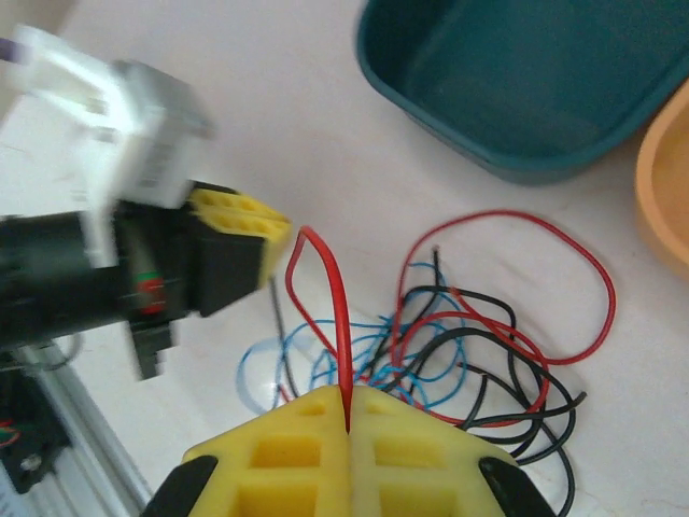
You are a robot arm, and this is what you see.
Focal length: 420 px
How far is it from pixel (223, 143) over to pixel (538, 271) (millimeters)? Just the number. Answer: 266
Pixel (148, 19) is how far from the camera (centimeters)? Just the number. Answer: 42.6
